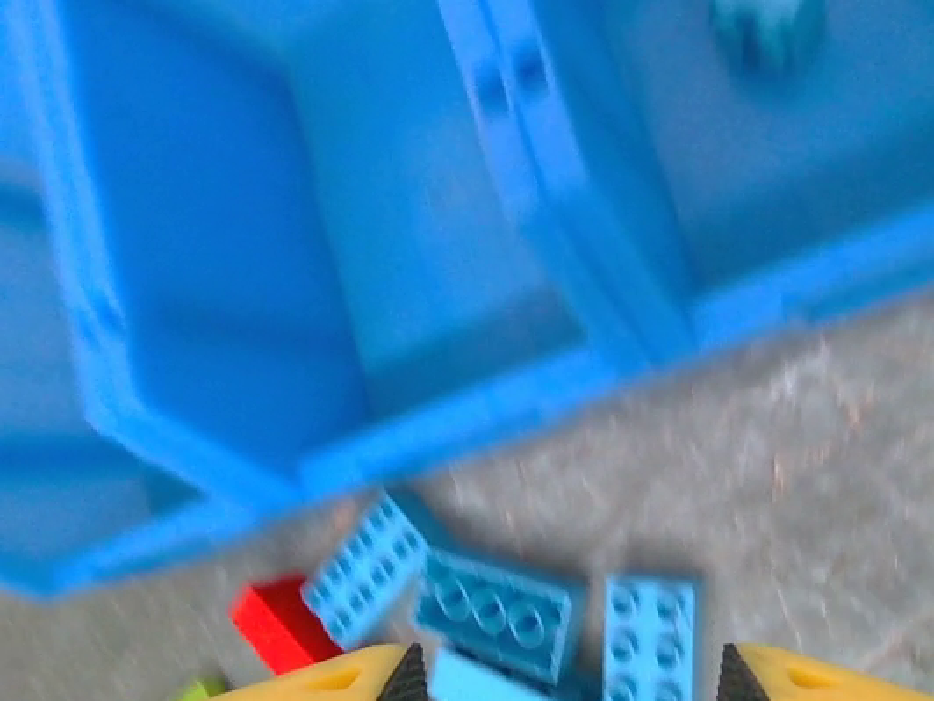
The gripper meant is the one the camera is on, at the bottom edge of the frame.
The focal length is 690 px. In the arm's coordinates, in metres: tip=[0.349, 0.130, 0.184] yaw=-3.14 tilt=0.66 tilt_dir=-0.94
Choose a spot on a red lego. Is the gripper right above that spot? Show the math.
Red lego: at (271, 615)
Going straight down, the gripper lands at: (764, 541)
Offset right in the picture: about -0.197 m
Offset up in the picture: about -0.037 m
Picture right, in the arm's axes = (cos(yaw), sin(yaw)) = (cos(-3.14), sin(-3.14)) = (-1.000, -0.002)
Picture up, in the arm's axes = (-sin(yaw), cos(yaw)) = (0.002, -1.000)
Move = offset right * picture right + offset up * picture up = -0.197 * (-1.000, -0.002) + (-0.037) * (0.002, -1.000) = (0.197, 0.037) m
Target = tip + move = (0.349, 0.130) + (0.197, 0.037) = (0.546, 0.167) m
Length of the move = sqrt(0.197^2 + 0.037^2) = 0.200 m
Lined up (within 0.02 m)? 0.200 >= 0.02, so no
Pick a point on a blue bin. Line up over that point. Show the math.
Blue bin: at (369, 236)
Going straight down, the gripper lands at: (764, 541)
Offset right in the picture: about -0.169 m
Offset up in the picture: about 0.129 m
Picture right, in the arm's axes = (cos(yaw), sin(yaw)) = (cos(-3.14), sin(-3.14)) = (-1.000, -0.002)
Picture up, in the arm's axes = (-sin(yaw), cos(yaw)) = (0.002, -1.000)
Move = offset right * picture right + offset up * picture up = -0.169 * (-1.000, -0.002) + 0.129 * (0.002, -1.000) = (0.169, -0.129) m
Target = tip + move = (0.349, 0.130) + (0.169, -0.129) = (0.518, 0.001) m
Length of the move = sqrt(0.169^2 + (-0.129)^2) = 0.213 m
Lined up to begin with (within 0.02 m)? 0.213 >= 0.02, so no
